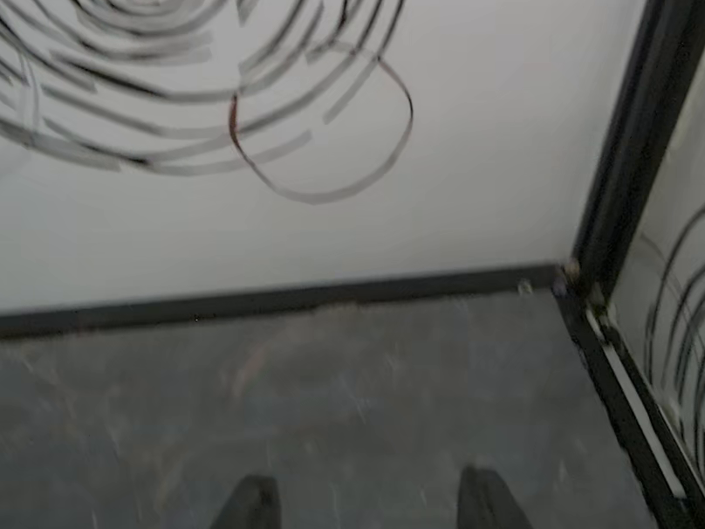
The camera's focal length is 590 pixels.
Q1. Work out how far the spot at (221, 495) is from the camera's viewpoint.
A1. 35.9 centimeters.

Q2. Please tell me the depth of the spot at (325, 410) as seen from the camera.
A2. 39.1 centimeters.

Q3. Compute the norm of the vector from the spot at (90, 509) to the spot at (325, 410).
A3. 14.0 centimeters.

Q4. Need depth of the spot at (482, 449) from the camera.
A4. 37.2 centimeters.

